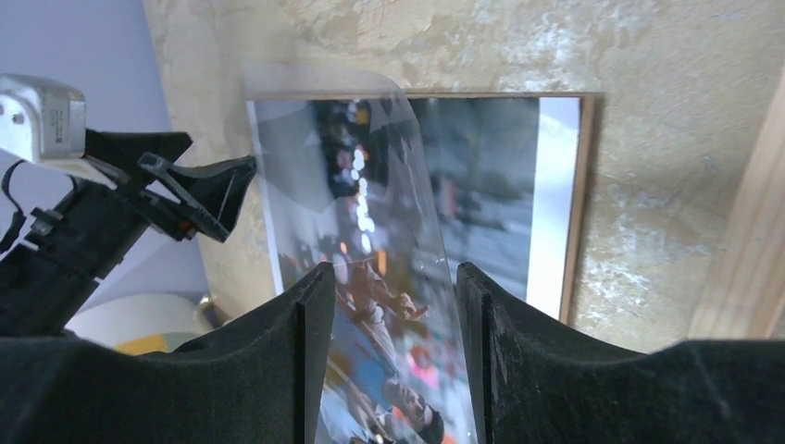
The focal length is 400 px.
Prompt: What lateral correction lines the TCP up with the wooden strip near (740, 305)? Reply in plain English.
Response: The lateral shift required before the jaws line up with the wooden strip near (740, 305) is 120 millimetres to the right.

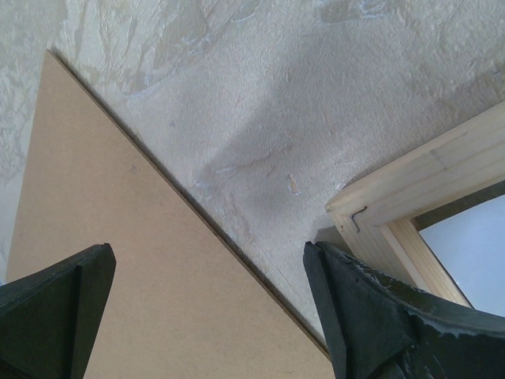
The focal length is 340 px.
Prompt: What lateral correction lines the TCP up with the brown board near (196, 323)? Reply in plain English.
Response: The lateral shift required before the jaws line up with the brown board is 14 millimetres to the left.

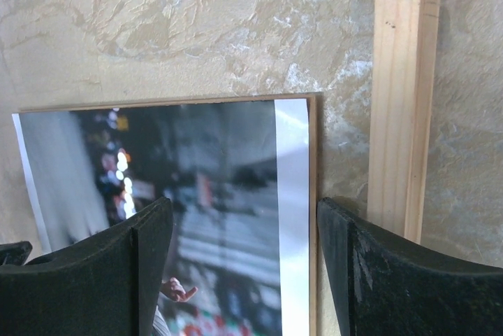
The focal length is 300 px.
Prompt: What lateral correction lines the TCP up with the wooden strip near (406, 17)? Reply in plain English.
Response: The lateral shift required before the jaws line up with the wooden strip near (406, 17) is 54 millimetres to the right.

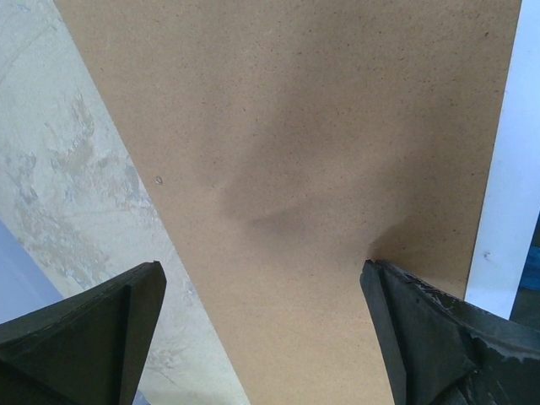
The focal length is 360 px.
Prompt: What lateral correction lines the TCP up with the brown backing board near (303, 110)? Reply in plain English.
Response: The lateral shift required before the jaws line up with the brown backing board is 14 millimetres to the right.

